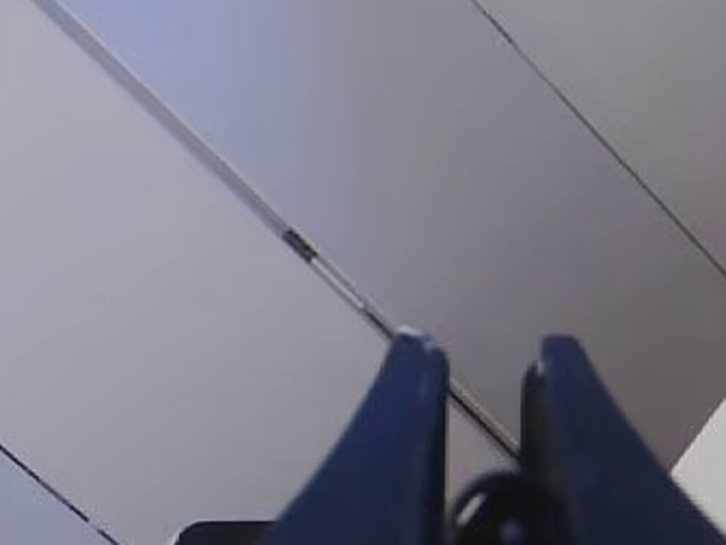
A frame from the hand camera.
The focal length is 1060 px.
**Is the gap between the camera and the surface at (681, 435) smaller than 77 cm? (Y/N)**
N

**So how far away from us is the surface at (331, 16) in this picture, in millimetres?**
1317

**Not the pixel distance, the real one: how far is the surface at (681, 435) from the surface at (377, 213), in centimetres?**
55.1

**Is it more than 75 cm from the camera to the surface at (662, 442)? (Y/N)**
Y

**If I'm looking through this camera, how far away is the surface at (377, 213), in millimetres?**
1340

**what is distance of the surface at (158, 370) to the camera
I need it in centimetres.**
131.4

